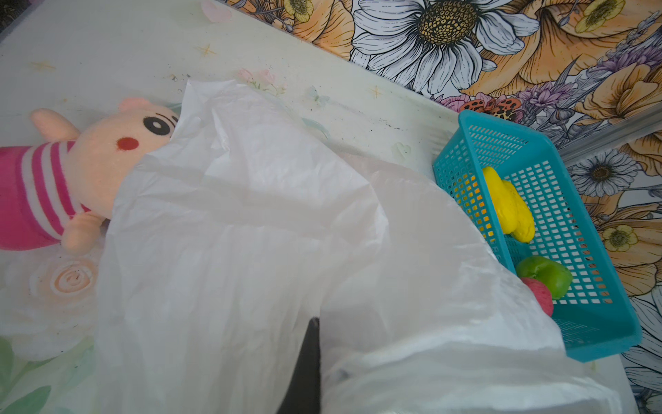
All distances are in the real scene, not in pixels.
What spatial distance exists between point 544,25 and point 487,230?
0.388m

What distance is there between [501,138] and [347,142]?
12.16 inches

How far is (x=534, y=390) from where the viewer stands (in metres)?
0.074

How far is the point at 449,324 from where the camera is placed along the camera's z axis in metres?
0.080

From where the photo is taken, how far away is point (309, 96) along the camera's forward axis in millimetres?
434

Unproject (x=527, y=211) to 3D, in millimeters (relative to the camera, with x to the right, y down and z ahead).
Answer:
(409, 20, 465)

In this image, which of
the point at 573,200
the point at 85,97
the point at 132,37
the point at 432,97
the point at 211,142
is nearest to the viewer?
the point at 211,142

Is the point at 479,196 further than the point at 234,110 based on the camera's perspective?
Yes

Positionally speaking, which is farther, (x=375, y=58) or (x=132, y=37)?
(x=375, y=58)

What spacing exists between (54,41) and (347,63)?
464 millimetres

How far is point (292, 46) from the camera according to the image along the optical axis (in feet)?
1.523

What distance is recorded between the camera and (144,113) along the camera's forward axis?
0.728 feet

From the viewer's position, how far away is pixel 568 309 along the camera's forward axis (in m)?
0.405

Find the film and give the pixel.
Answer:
(250, 250)

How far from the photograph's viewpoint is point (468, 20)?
43.4 cm

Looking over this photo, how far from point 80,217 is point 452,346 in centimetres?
28.6

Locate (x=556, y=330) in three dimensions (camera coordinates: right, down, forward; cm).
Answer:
(9.5, 5.0, 9.4)

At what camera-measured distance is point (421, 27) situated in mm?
453
